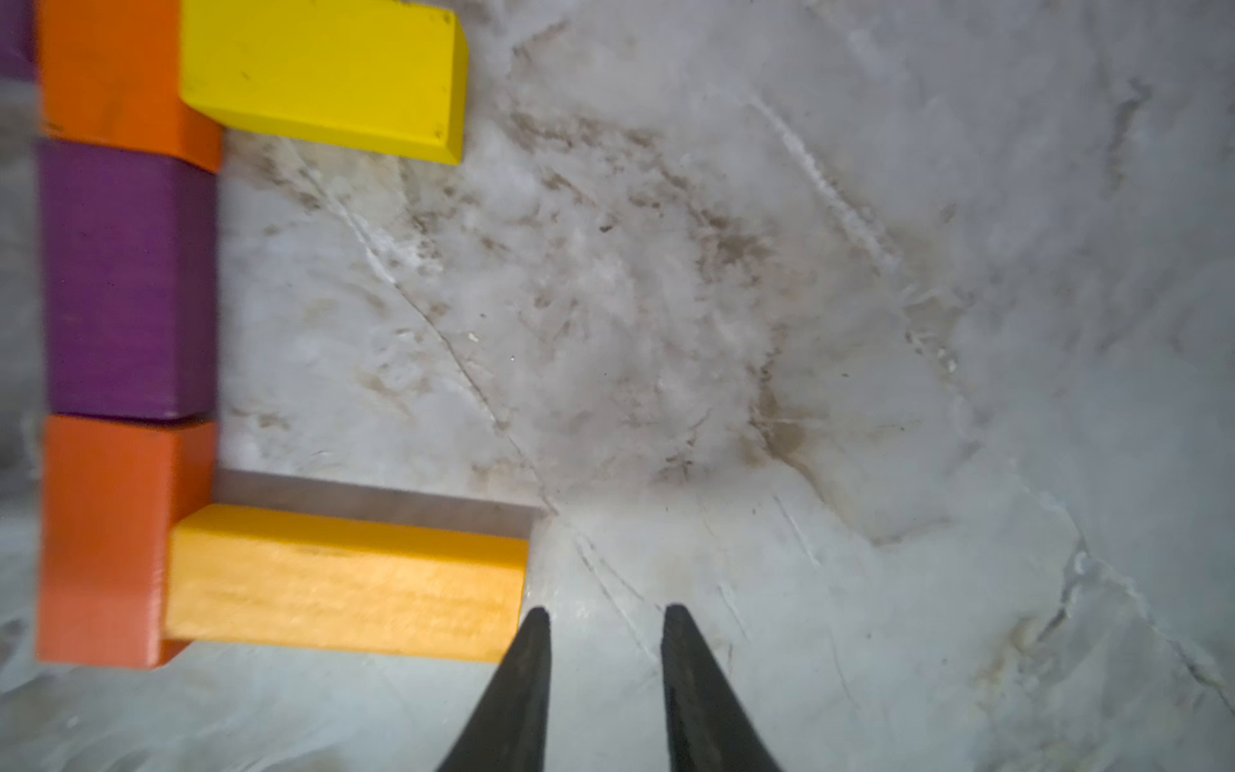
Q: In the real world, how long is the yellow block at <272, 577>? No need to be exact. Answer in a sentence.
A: Measured end to end, the yellow block at <272, 577> is approximately 91 mm.
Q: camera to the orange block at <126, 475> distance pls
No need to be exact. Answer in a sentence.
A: The orange block at <126, 475> is at a depth of 109 mm.
